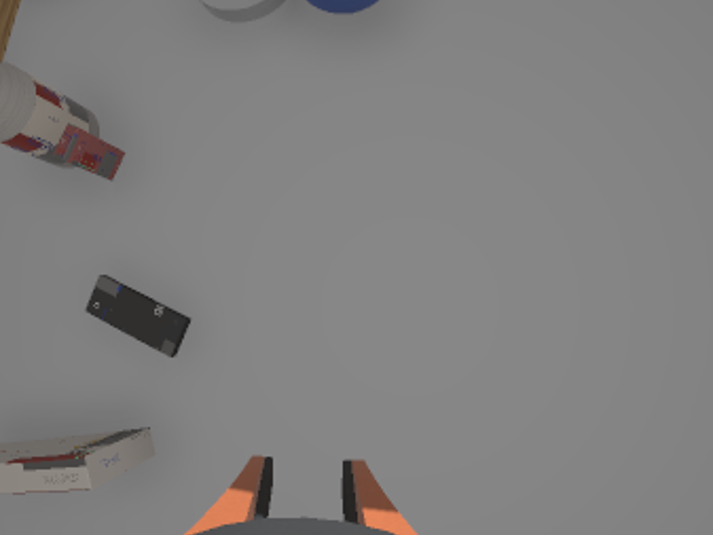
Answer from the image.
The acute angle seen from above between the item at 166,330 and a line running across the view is 24 deg.
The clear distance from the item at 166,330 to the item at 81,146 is 6.4 cm.
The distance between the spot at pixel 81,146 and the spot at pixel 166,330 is 12.6 cm.
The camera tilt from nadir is 6 deg.
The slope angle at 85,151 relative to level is 90 deg.
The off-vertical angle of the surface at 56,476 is 90 deg.
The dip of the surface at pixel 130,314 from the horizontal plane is 0 deg.
